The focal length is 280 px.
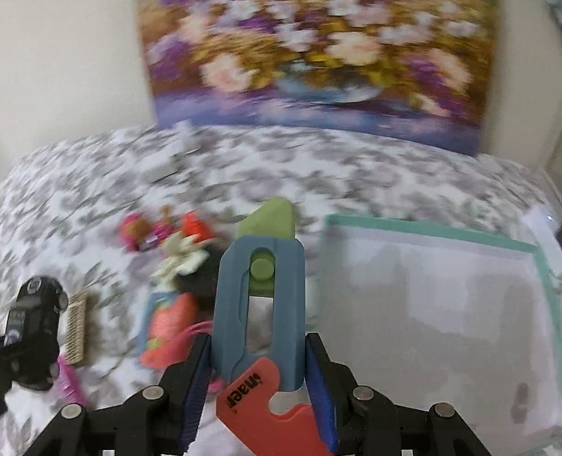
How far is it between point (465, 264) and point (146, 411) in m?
0.317

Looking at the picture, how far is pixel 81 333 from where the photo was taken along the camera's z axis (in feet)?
0.654

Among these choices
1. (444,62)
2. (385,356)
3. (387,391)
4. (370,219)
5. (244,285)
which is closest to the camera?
(244,285)

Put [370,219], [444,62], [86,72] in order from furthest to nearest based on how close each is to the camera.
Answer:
[86,72] → [444,62] → [370,219]

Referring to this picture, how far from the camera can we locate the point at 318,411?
7.7 cm

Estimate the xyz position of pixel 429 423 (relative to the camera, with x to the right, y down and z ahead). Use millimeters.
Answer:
(45, 54, 58)

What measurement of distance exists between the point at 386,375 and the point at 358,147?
0.323 m

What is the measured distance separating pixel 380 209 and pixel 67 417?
330mm

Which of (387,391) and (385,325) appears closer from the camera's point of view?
(387,391)

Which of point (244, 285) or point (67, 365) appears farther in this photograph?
point (67, 365)

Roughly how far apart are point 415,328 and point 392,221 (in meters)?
0.105

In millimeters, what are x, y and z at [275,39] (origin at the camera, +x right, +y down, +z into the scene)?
(-1, -292, 362)

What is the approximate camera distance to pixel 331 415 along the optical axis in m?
0.065

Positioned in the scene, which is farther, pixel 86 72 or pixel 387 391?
pixel 86 72

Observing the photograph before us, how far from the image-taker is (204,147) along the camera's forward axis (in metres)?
0.417

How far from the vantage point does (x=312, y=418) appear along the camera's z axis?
0.286 feet

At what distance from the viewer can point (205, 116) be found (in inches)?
17.97

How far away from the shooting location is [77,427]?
0.148 ft

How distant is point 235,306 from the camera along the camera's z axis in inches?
4.41

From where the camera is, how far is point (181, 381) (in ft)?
0.250

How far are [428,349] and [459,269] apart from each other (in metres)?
0.104

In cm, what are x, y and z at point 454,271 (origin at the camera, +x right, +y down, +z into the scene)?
(18.6, 3.9, 25.6)

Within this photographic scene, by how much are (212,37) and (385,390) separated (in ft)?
1.662
